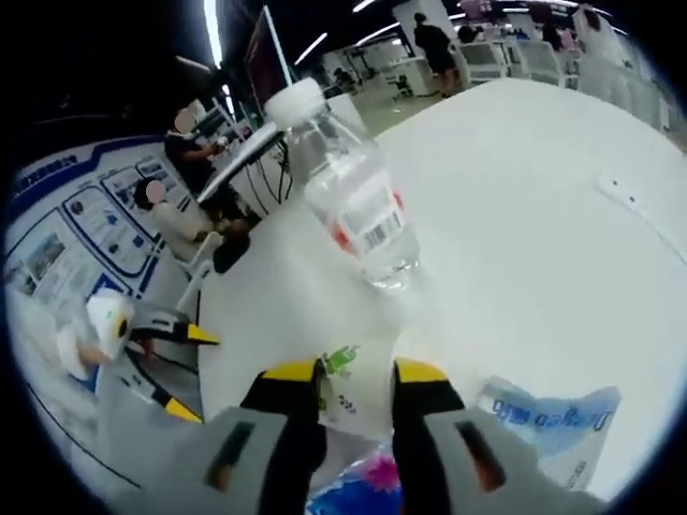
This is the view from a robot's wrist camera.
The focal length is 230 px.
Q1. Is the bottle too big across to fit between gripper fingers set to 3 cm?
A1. yes

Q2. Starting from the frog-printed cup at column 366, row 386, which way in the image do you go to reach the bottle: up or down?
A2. up

